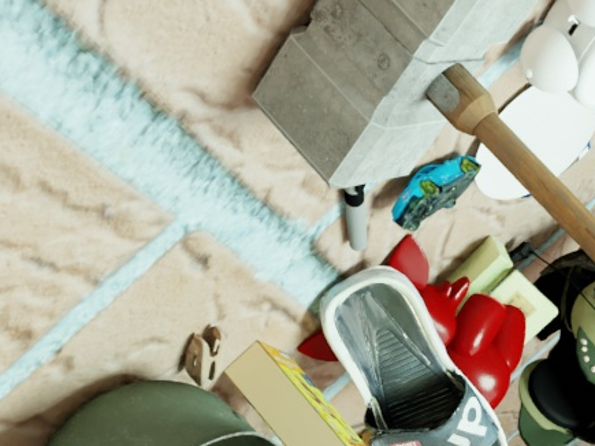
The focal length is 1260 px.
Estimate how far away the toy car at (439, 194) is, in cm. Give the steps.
Endpoints: (392, 216), (478, 161)
Physical size ≈ 8.4 cm
Apparent size = sqrt((478 - 392)^2 + (216 - 161)^2) = 102 px
Depth = focal length * physical size / apparent size = 1260 * 8.4 / 102 = 103.8 cm
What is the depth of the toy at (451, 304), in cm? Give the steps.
Endpoints: (300, 342), (506, 395)
Physical size ≈ 20.3 cm
Apparent size = sqrt((506 - 300)^2 + (395 - 342)^2) = 213 px
Depth = focal length * physical size / apparent size = 1260 * 20.3 / 213 = 120.1 cm
